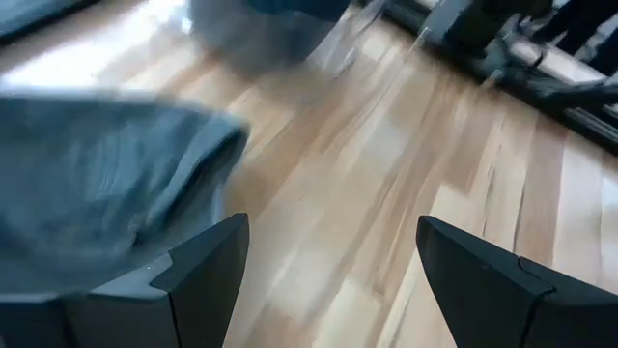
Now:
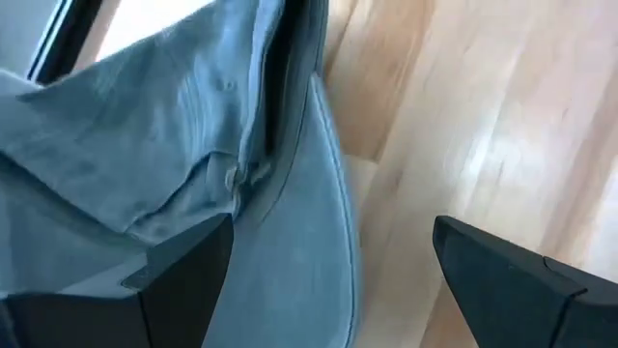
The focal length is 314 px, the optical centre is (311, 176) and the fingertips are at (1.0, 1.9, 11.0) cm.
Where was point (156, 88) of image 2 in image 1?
[80, 131]
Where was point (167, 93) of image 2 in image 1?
[89, 138]
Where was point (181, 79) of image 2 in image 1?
[106, 134]
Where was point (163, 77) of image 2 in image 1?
[92, 127]
